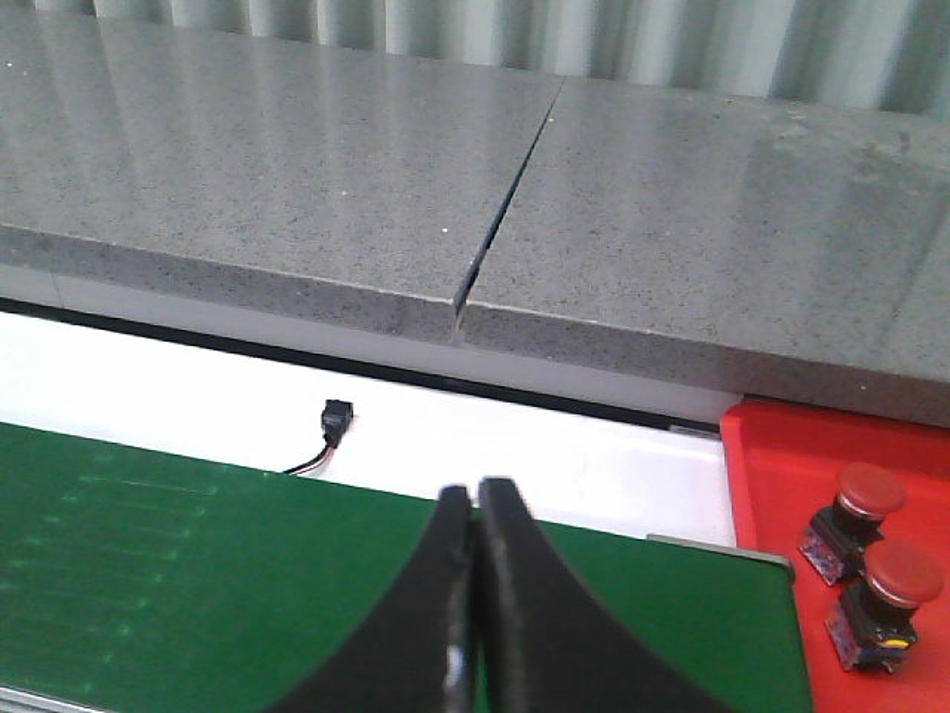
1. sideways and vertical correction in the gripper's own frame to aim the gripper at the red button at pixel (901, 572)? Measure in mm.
219 right, 176 down
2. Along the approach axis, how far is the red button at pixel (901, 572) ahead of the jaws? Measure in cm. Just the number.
21.9
